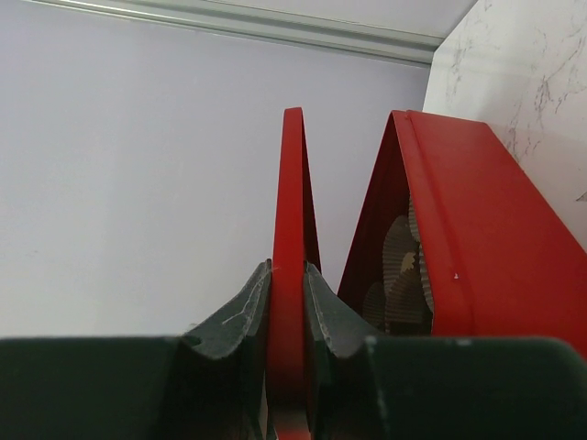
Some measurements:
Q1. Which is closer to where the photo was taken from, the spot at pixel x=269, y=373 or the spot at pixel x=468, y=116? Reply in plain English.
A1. From the camera's viewpoint, the closer of the spot at pixel x=269, y=373 and the spot at pixel x=468, y=116 is the spot at pixel x=269, y=373.

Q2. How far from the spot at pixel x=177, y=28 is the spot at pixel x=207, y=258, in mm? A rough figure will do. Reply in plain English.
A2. The distance from the spot at pixel x=207, y=258 to the spot at pixel x=177, y=28 is 325mm.

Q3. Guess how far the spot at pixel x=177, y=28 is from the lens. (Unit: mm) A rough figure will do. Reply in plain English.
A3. The camera's distance to the spot at pixel x=177, y=28 comes out to 494mm.

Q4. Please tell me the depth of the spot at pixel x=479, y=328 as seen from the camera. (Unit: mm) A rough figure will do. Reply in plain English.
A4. The spot at pixel x=479, y=328 lies at roughly 105mm from the camera.

